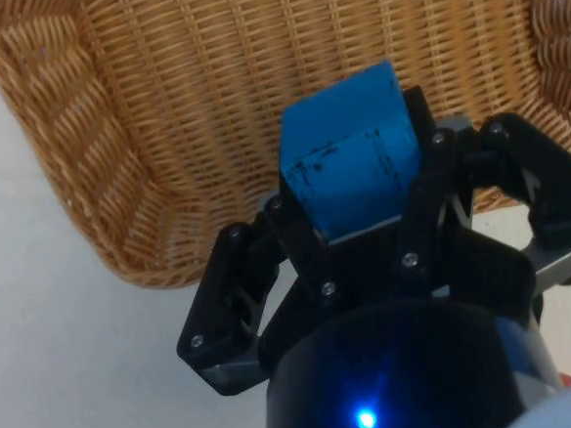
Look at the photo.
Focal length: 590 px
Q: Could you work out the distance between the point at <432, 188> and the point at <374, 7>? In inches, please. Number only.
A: 8
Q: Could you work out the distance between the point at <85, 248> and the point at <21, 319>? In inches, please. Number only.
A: 3
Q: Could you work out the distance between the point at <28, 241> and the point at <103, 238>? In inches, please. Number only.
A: 4
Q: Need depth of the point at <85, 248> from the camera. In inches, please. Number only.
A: 16
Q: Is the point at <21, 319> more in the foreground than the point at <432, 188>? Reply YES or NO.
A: NO
